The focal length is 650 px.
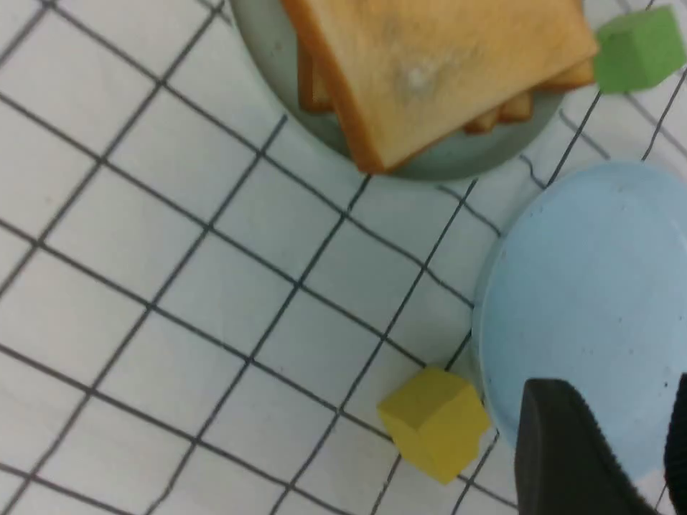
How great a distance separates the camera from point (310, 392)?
0.966 ft

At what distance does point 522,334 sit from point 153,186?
0.20 metres

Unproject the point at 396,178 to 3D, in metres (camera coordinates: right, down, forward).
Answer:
(0.025, -0.038, 0.306)

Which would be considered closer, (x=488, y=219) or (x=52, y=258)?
(x=52, y=258)

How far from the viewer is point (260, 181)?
28.2 cm

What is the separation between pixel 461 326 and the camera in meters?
0.33

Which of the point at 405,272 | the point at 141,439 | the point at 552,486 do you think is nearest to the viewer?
the point at 552,486

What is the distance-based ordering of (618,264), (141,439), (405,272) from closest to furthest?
1. (141,439)
2. (405,272)
3. (618,264)

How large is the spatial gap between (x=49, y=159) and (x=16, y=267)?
0.136 feet

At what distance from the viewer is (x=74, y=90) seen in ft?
0.82

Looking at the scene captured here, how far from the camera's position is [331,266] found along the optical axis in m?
0.30

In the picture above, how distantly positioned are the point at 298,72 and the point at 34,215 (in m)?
0.12

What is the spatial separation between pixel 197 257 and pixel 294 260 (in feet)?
0.14

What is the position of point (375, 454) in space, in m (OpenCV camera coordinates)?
(0.015, 0.095, 0.310)

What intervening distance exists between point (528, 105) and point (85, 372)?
233mm

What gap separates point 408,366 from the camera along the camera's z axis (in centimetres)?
31.5

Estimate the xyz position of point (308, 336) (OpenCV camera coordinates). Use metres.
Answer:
(-0.016, 0.036, 0.293)

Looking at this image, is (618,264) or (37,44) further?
(618,264)

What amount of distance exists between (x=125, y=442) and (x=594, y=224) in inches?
10.50

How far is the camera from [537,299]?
0.35 meters

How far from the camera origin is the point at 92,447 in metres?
0.26

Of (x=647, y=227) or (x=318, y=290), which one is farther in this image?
(x=647, y=227)

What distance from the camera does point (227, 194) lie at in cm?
27.6
